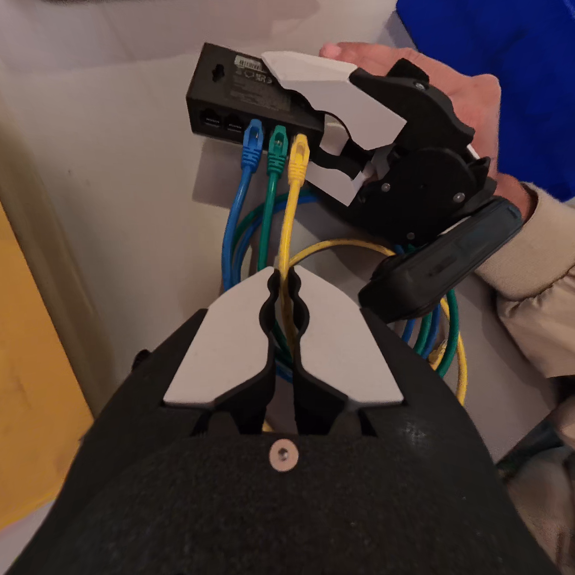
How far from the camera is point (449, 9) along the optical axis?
9.30 inches

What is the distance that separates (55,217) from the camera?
0.18 m

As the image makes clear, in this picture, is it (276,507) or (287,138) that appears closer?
(276,507)

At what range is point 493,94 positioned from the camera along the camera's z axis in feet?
0.47

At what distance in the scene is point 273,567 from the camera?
0.120ft

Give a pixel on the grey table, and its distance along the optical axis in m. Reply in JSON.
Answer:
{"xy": [124, 193], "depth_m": 0.189}

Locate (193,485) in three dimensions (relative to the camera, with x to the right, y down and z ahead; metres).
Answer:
(-0.017, 0.037, 0.045)

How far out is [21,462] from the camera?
99mm

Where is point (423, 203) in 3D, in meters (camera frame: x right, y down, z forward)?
(0.087, -0.054, 0.155)

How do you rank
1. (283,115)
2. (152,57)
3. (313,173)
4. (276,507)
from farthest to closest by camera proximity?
(152,57), (313,173), (283,115), (276,507)

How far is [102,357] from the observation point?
0.557 feet

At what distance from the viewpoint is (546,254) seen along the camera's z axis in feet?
0.64

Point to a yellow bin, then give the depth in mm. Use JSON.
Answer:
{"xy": [31, 342], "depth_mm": 135}

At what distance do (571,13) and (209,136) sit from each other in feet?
0.91

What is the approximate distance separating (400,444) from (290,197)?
123 mm

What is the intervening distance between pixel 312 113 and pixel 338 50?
0.04 m

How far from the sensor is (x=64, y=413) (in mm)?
135

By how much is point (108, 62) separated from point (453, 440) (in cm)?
32.4

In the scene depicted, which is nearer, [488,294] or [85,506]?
[85,506]

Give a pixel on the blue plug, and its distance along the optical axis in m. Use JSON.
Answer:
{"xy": [252, 143], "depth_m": 0.146}

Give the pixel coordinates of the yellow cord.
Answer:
(287, 217)

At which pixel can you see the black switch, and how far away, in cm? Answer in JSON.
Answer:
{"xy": [249, 93], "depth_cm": 14.6}
